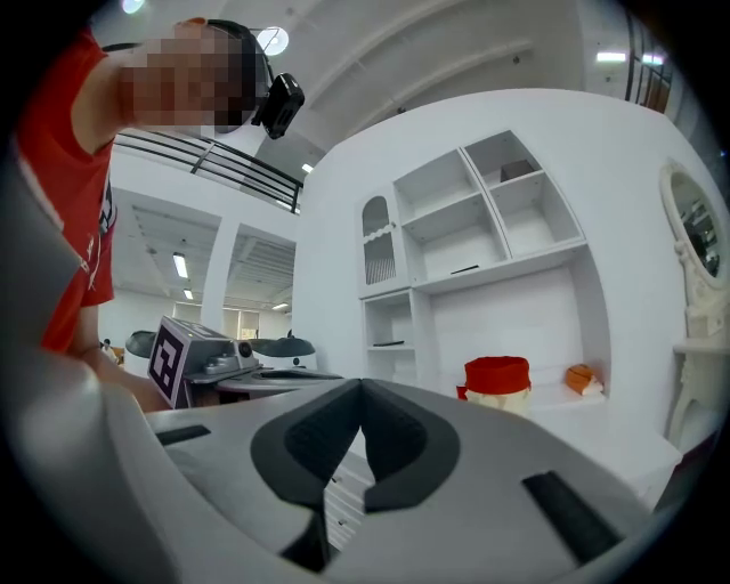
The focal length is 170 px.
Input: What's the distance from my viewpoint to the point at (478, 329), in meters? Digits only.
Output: 0.69
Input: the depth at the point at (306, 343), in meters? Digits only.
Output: 1.21
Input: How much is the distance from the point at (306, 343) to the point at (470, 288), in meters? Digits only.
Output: 1.12
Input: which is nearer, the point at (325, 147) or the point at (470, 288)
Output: point at (470, 288)
